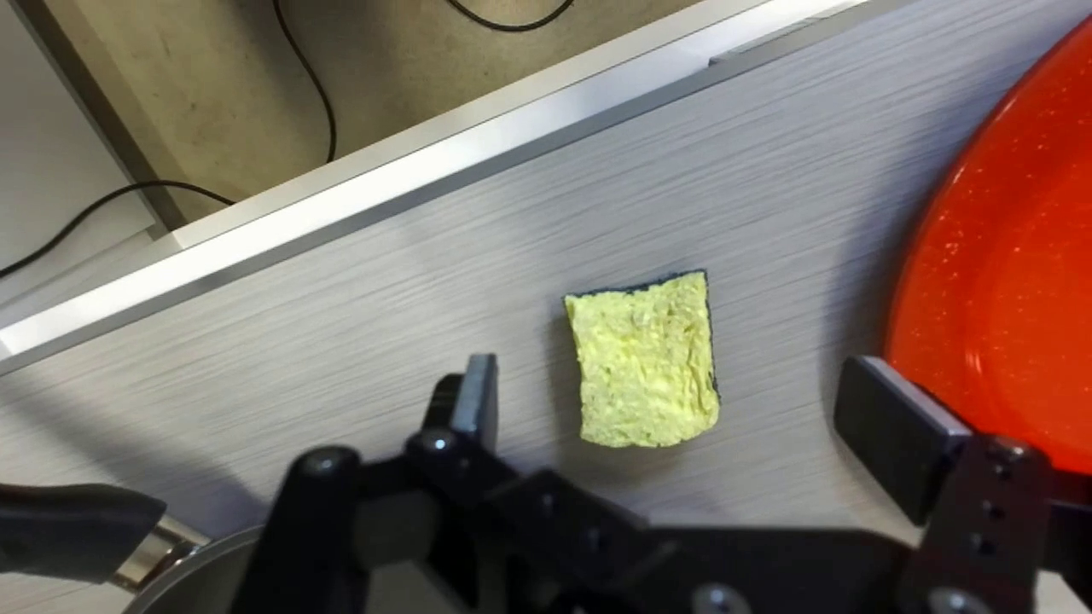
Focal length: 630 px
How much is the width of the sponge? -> About 4.9 cm, judging by the image.
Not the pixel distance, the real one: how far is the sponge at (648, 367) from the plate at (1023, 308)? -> I'd say 14.3 cm.
